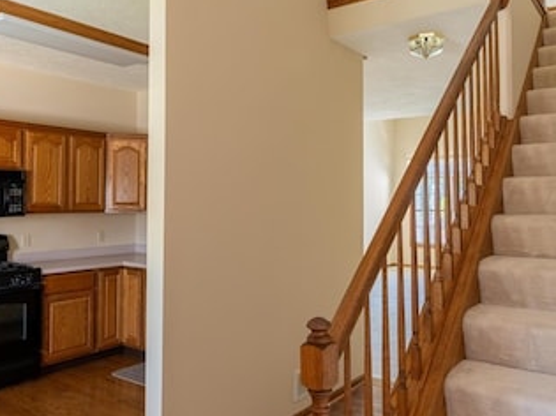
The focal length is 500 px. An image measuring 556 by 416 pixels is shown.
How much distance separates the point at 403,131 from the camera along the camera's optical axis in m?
9.05

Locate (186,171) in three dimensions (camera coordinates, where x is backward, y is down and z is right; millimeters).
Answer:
(-2347, -175, -430)

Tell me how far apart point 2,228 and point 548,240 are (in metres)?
4.13

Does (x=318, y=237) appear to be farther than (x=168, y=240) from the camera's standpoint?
Yes

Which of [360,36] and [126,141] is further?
[126,141]

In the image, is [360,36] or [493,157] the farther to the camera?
[360,36]

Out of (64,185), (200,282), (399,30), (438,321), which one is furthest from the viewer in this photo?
(64,185)

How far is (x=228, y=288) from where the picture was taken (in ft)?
8.60

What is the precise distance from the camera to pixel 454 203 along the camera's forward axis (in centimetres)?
239

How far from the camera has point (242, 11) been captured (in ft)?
8.79

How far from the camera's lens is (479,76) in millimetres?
2607

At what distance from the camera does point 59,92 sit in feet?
15.0

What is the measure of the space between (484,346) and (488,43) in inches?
66.2

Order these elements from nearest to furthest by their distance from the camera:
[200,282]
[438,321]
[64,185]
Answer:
[438,321] → [200,282] → [64,185]

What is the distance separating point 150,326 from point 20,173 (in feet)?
8.27

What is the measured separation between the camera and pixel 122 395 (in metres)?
3.66

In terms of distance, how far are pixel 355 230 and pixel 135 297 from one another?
2111mm

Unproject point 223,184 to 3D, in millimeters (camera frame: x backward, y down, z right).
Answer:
(-2571, -128, -280)

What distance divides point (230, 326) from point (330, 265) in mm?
1078

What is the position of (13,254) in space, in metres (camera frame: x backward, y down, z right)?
(-4.40, 0.40, -2.30)

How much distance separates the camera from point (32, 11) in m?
2.89

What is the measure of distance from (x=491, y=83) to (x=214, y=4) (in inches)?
63.3

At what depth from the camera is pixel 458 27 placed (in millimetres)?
3188
